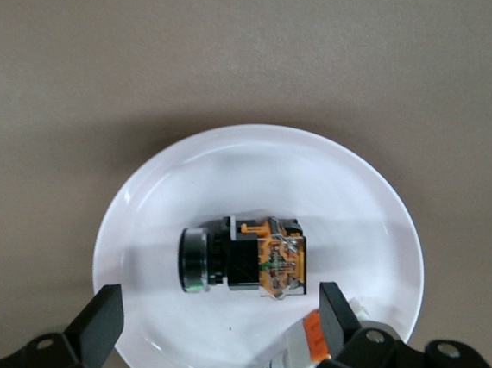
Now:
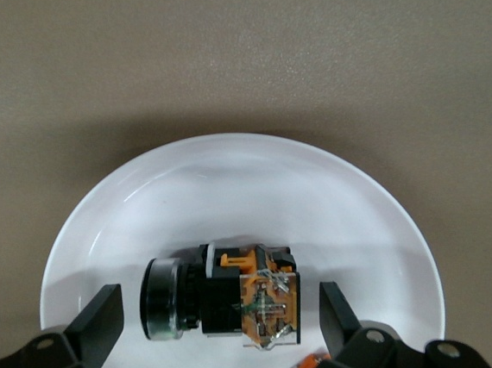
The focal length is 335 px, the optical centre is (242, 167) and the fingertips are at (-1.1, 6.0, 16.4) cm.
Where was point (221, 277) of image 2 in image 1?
[242, 240]
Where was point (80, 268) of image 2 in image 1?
[125, 239]
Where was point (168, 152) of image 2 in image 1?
[196, 141]
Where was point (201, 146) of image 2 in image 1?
[224, 136]
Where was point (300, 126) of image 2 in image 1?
[306, 118]
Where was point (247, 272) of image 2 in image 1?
[263, 236]
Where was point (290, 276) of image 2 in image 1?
[298, 239]
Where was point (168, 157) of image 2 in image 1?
[196, 145]
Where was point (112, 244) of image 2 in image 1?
[151, 218]
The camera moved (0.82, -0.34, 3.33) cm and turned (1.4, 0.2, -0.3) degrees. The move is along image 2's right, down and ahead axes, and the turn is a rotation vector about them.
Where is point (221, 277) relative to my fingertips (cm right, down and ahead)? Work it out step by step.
Same point in image 1: (242, 240)
Lens distortion: small
With the camera's turn undone = (242, 240) rotated by (-1.4, -0.2, 0.3) degrees = (240, 249)
Shift in y = 249 - 277 = -28 px
Pixels from centre = 249 - 167 = 82 px
Depth = (focal length · move down - pixels from centre · move ahead) / shift = (335 · (-0.34) - 82 · 3.33) / (-28) = (-113.9 - 273.06) / (-28) = -386.96 / (-28) = 13.8 cm
Right of the camera = (x - centre x) · depth / focal length = (221 - 242) · 13.8 / 335 = -0.9 cm
Down from the camera = (y - centre y) · depth / focal length = (277 - 167) · 13.8 / 335 = 4.5 cm
Offset = (right, down, depth) - fingertips = (-0.9, 4.5, 13.8) - (-1.1, 6.0, 16.4) = (0.2, -1.5, -2.6) cm
Between the fingers? maybe
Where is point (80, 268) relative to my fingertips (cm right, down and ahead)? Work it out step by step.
Same point in image 1: (125, 239)
Lens distortion: small
With the camera's turn undone = (125, 239) rotated by (-1.4, -0.2, 0.3) degrees = (123, 247)
Shift in x = 123 - 80 = 43 px
Pixels from centre = 123 - 242 = -119 px
Depth = (focal length · move right - pixels from centre · move ahead) / shift = (335 · 0.82 - (-119) · 3.33) / 43 = (274.7 - (-396.27)) / 43 = 670.97 / 43 = 15.6 cm
Right of the camera = (x - centre x) · depth / focal length = (80 - 242) · 15.6 / 335 = -7.5 cm
Down from the camera = (y - centre y) · depth / focal length = (268 - 167) · 15.6 / 335 = 4.7 cm
Offset = (right, down, depth) - fingertips = (-7.5, 4.7, 15.6) - (-1.1, 6.0, 16.4) = (-6.4, -1.3, -0.8) cm
Between the fingers? no
